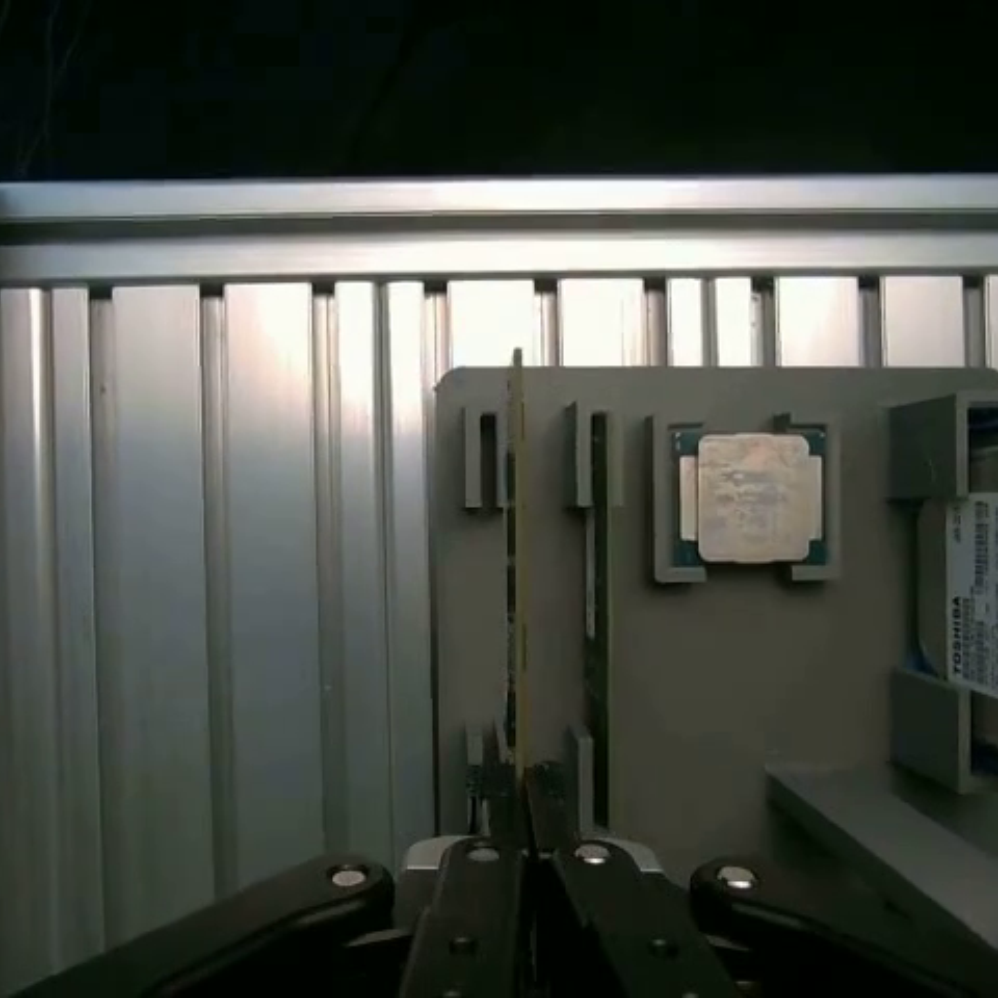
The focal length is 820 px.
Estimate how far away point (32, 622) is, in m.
0.29
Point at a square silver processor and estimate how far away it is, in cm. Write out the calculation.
Pixel: (749, 489)
Opposite edges: (680, 499), (820, 499)
Size in pixels = 820 - 680 = 140 px
Physical size ≈ 4.8 cm
Distance from the camera = focal length · physical size / size in pixels = 820 · 4.8 / 140 = 28.1 cm
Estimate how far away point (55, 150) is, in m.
1.10
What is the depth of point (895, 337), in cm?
29.8
